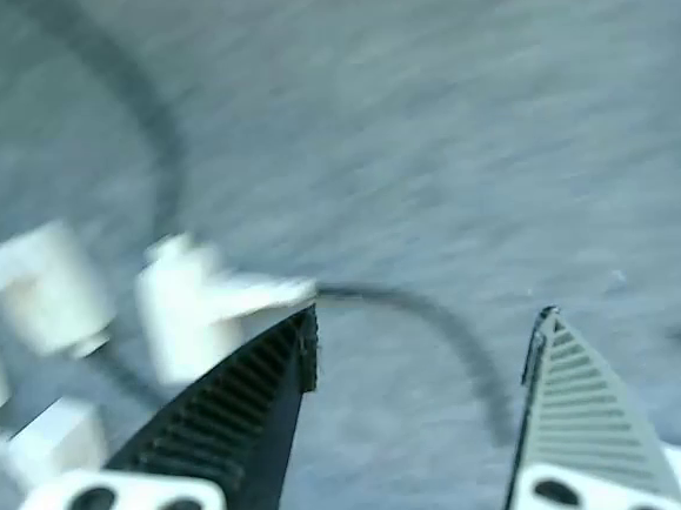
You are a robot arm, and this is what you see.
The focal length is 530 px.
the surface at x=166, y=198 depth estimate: 8.2 inches.
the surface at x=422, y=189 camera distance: 7.8 inches.
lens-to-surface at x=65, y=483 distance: 2.9 inches.
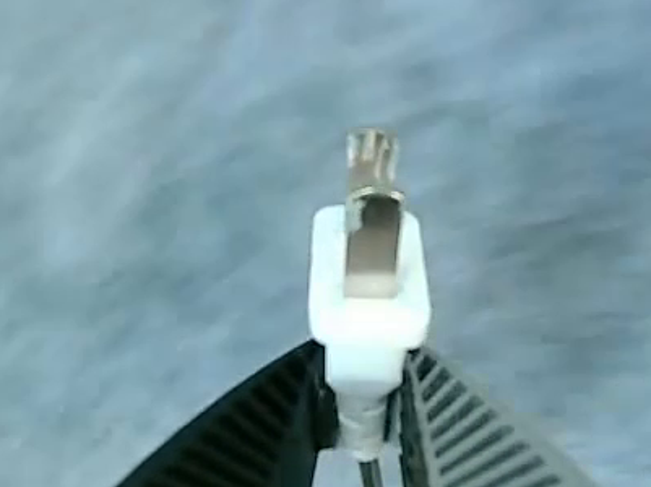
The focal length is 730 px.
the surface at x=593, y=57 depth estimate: 4.8 inches.
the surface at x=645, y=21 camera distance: 4.7 inches.
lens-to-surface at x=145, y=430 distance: 6.8 inches.
